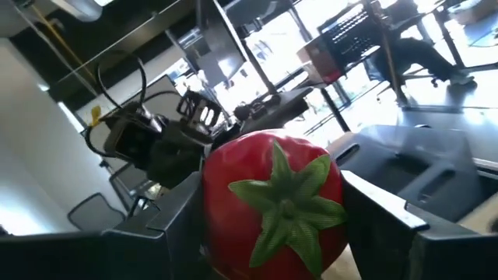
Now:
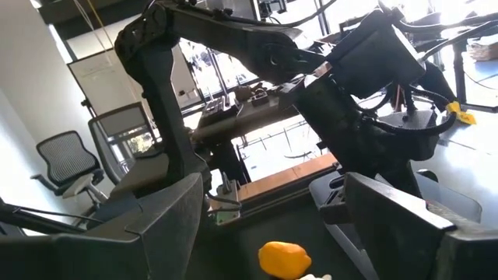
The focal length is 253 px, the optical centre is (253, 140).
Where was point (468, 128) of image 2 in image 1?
[475, 91]
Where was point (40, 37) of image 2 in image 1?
[53, 115]
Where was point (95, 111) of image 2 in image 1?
[114, 170]
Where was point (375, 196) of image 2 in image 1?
on the gripper
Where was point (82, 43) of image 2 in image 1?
[89, 110]
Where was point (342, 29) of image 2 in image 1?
[321, 31]
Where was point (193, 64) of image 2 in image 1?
hidden
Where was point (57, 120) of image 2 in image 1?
[79, 184]
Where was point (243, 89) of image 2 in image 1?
[241, 108]
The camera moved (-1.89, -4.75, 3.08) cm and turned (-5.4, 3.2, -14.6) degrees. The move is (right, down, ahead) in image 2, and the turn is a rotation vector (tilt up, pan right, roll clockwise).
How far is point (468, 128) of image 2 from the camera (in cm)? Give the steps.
In image 1: (475, 91)
Lens distortion: small
Without the rotation = (475, 91) rotated by (5.4, -3.2, 14.6) degrees = (461, 123)
Parallax in x = 461 − 468 = -7 px, too small to triangulate
Estimated depth ≈ 217.7 cm
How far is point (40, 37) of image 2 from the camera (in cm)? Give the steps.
In image 1: (53, 115)
Lens distortion: small
Without the rotation = (53, 115) rotated by (5.4, -3.2, 14.6) degrees = (41, 34)
Parallax in y = 34 − 37 = -3 px, too small to triangulate
Estimated depth ≈ 287.3 cm
